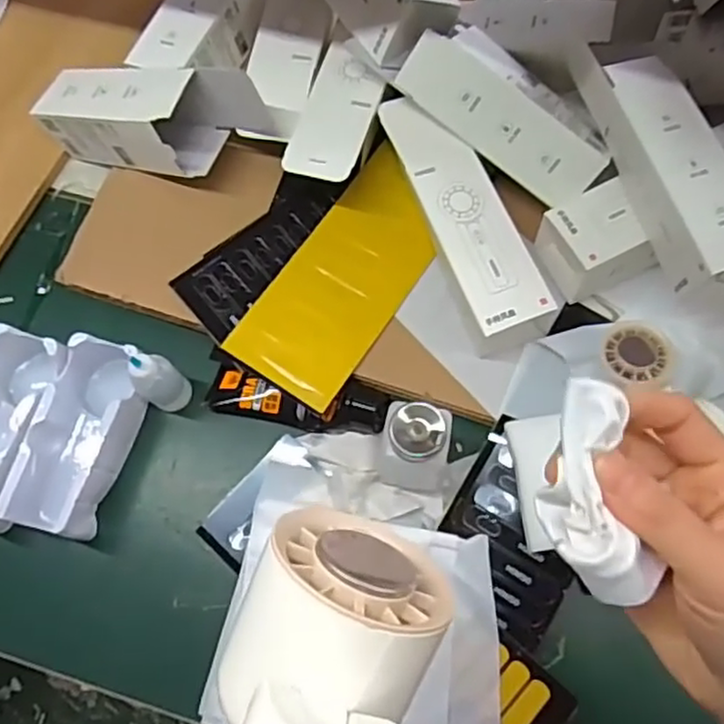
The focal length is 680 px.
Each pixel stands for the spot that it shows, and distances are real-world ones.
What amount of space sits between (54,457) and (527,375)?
404 mm

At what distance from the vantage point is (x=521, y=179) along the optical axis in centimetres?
58.5

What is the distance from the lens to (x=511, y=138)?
57.3cm

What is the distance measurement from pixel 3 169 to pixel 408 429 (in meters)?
0.510

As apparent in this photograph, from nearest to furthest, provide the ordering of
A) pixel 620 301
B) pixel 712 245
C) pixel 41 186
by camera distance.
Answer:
pixel 712 245, pixel 620 301, pixel 41 186

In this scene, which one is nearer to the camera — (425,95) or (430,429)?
(430,429)

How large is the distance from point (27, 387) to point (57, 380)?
6.7 centimetres

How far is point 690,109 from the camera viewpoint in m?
0.517

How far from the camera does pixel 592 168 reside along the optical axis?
0.559 metres

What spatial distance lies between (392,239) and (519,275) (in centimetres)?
13.2

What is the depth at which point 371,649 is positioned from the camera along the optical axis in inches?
6.94

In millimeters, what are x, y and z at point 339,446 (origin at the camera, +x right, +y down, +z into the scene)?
(-19, 72, 592)

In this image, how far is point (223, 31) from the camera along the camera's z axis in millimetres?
666

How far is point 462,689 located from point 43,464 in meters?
0.382

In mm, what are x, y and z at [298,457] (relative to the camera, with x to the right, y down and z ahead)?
(-55, 83, 601)

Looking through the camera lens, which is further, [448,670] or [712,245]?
[448,670]

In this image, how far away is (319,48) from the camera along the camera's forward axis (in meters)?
0.647

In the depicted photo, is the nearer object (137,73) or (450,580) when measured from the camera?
(450,580)

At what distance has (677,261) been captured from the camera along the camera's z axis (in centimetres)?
51.4

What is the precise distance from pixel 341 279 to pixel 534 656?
0.348m

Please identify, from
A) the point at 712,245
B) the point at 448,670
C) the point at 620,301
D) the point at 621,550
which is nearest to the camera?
the point at 621,550

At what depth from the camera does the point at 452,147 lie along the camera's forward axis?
0.586 meters

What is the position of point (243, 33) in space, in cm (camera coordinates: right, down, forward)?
(-12.0, -33.3, 69.0)
